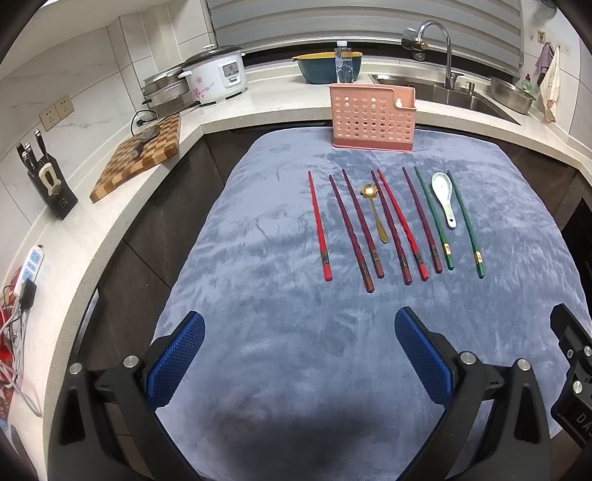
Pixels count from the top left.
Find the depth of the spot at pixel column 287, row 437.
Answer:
Around 0.167 m
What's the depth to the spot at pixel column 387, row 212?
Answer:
Around 0.333 m
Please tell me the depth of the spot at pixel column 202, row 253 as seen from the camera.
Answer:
Around 0.344 m
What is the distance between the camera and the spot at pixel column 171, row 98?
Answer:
Around 0.775 m
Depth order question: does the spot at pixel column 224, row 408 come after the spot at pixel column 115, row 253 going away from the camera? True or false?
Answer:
False
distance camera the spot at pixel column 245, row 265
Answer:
Around 0.310 m
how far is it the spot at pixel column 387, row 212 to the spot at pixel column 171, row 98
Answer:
Around 0.998 m
